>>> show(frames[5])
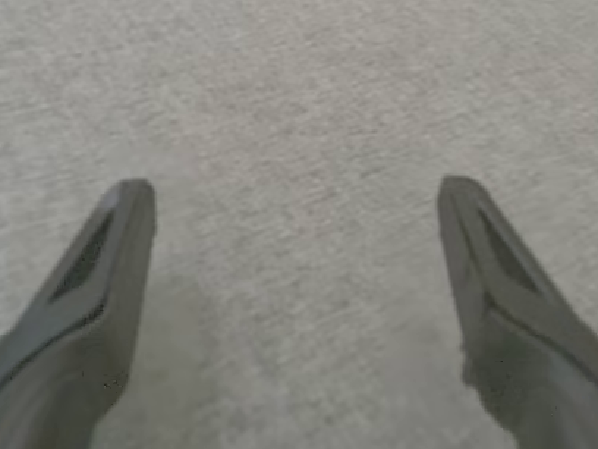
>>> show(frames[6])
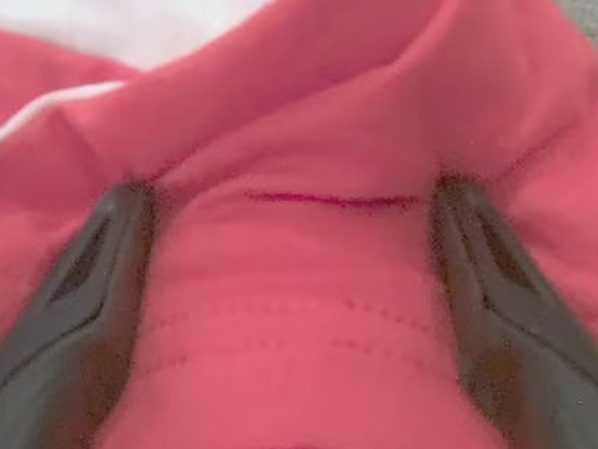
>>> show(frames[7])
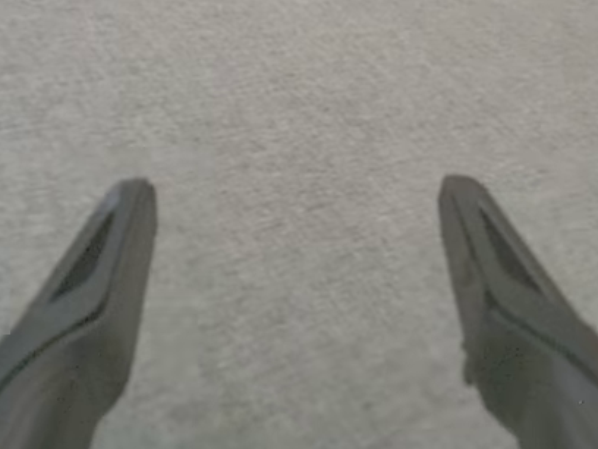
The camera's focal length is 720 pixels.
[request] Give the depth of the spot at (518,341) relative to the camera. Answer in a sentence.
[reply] The range from the camera to the spot at (518,341) is 80 mm.
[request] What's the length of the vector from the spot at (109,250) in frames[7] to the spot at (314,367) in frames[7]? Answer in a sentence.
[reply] The spot at (109,250) in frames[7] and the spot at (314,367) in frames[7] sit about 51 mm from each other.
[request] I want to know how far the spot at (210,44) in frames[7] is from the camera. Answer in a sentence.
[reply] The estimated depth of the spot at (210,44) in frames[7] from the camera is 183 mm.
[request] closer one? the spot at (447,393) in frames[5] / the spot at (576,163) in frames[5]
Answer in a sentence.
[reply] Comparing how far the spot at (447,393) in frames[5] and the spot at (576,163) in frames[5] are from the camera, the nearer is the spot at (447,393) in frames[5].
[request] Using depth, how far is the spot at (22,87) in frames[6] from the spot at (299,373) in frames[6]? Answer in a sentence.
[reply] From the spot at (22,87) in frames[6] to the spot at (299,373) in frames[6] it is 62 mm.
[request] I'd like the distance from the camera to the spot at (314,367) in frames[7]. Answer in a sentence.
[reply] The estimated depth of the spot at (314,367) in frames[7] from the camera is 128 mm.
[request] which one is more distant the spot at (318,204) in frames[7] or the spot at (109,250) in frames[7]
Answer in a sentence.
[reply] In terms of distance to the camera, between the spot at (318,204) in frames[7] and the spot at (109,250) in frames[7] the larger belongs to the spot at (318,204) in frames[7].
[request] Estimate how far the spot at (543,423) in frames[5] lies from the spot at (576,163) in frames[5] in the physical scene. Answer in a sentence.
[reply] The spot at (576,163) in frames[5] and the spot at (543,423) in frames[5] sit about 89 mm from each other.
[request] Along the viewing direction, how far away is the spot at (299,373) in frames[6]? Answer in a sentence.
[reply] The photo places the spot at (299,373) in frames[6] at a depth of 86 mm.
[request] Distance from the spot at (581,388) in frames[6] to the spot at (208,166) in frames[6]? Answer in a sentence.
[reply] Measured in 3D, the distance from the spot at (208,166) in frames[6] to the spot at (581,388) in frames[6] is 55 mm.
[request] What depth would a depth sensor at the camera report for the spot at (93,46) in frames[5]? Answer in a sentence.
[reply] The camera sees the spot at (93,46) in frames[5] at a depth of 143 mm.
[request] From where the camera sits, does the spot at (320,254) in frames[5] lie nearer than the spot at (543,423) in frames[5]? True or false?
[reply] False
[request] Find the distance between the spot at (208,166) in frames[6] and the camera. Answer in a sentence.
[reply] The estimated depth of the spot at (208,166) in frames[6] from the camera is 102 mm.
